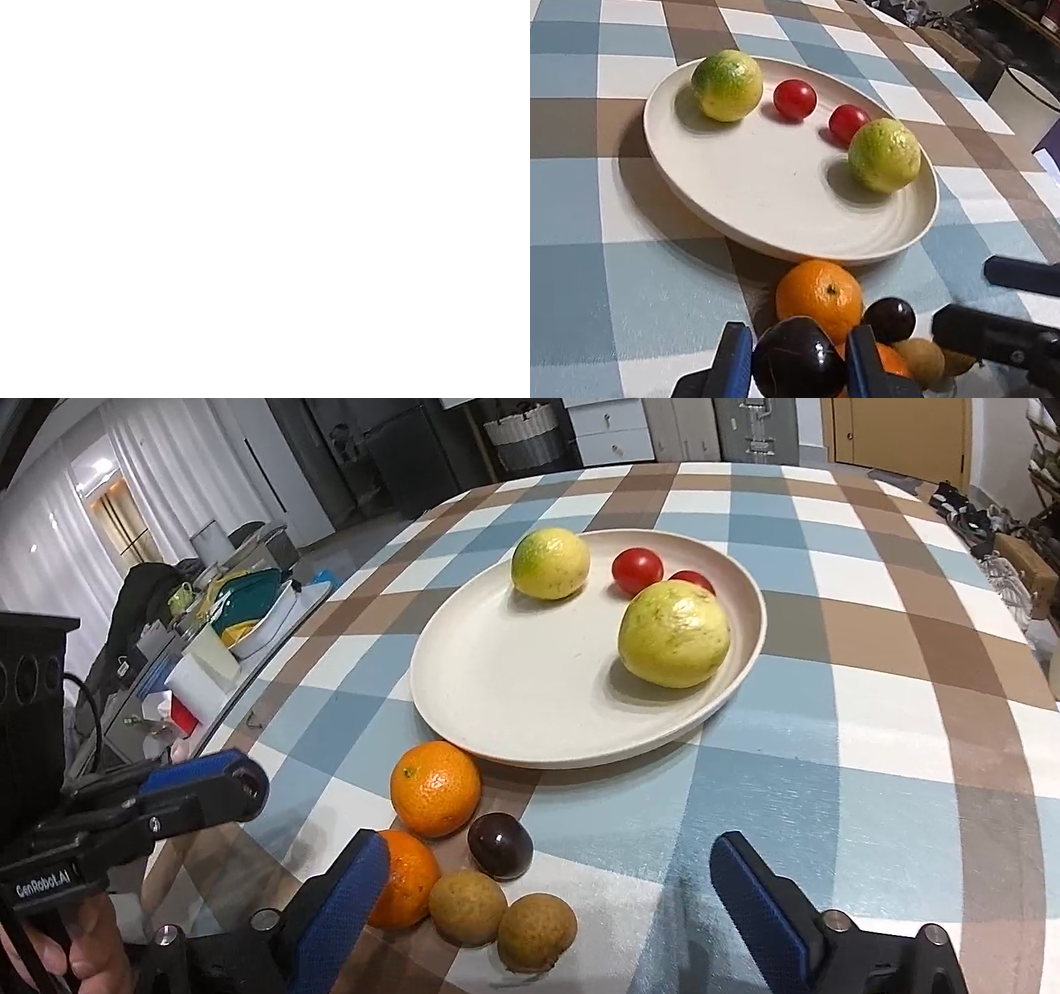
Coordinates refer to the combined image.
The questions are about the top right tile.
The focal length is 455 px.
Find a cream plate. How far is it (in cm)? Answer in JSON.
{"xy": [812, 231], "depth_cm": 26.4}
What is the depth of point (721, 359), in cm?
10.5
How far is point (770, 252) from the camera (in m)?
0.217
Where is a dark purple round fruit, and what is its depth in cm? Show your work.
Position in the image: (799, 365)
Edges: (760, 391), (832, 344)
Size in pixels = √((832 − 760)² + (391 − 344)²) = 86 px
True size ≈ 2.4 cm
Distance = focal length × true size / size in pixels = 455 × 2.4 / 86 = 12.7 cm
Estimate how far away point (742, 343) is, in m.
0.113
